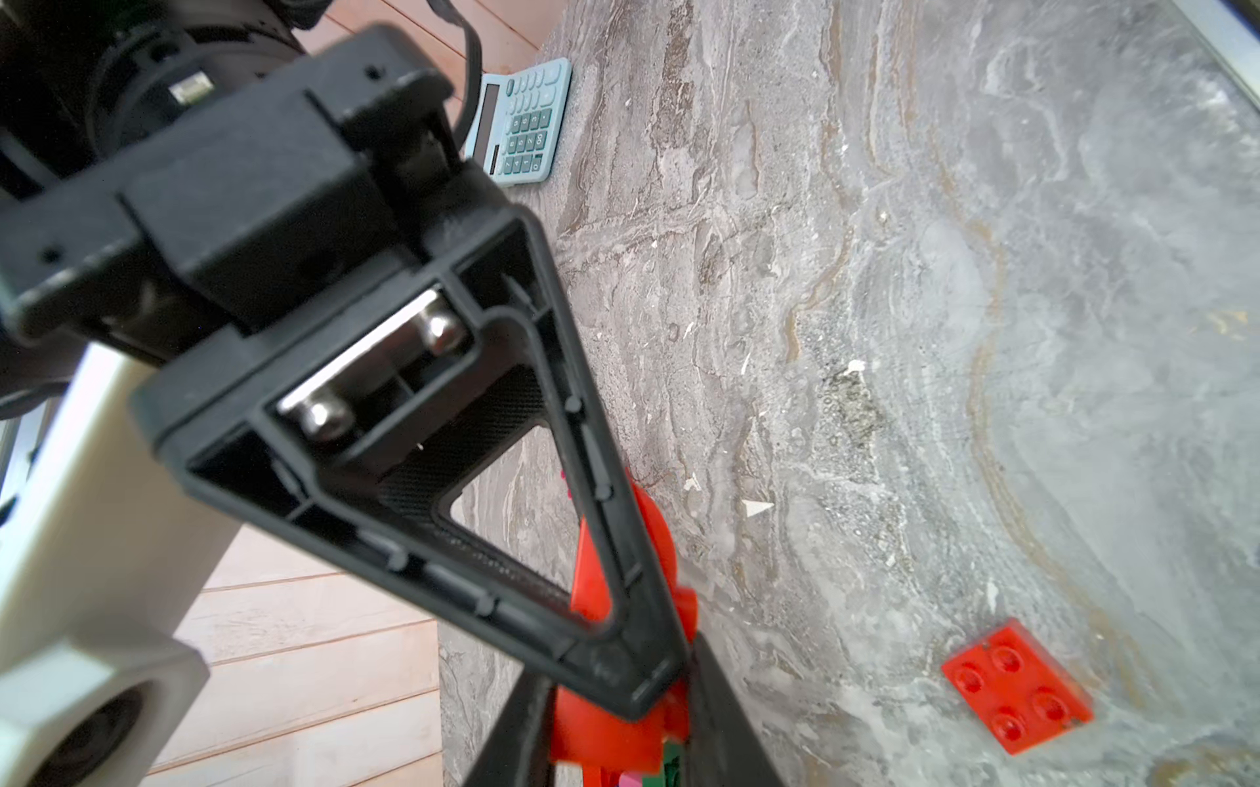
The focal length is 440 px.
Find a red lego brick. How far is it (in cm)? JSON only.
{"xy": [1021, 692], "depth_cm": 16.4}
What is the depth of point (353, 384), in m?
0.06
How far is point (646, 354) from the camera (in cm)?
34.5
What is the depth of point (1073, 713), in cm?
15.5
